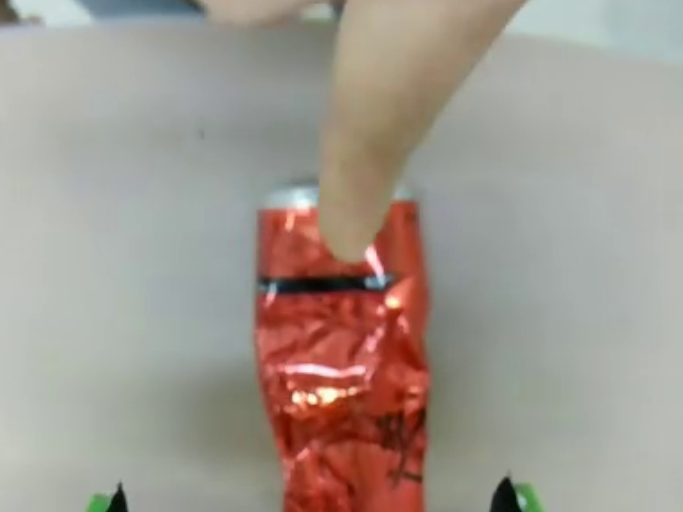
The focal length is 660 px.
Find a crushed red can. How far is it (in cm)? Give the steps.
Position in the image: (339, 326)
Endpoints: (261, 381), (429, 377)
Size in the image = √((429 - 261)² + (381 - 377)²) = 168 px
True size ≈ 5.5 cm
Depth = focal length · true size / size in the image = 660 · 5.5 / 168 = 21.6 cm
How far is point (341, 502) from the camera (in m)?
0.20
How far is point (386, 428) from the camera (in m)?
0.20
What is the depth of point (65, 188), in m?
0.24
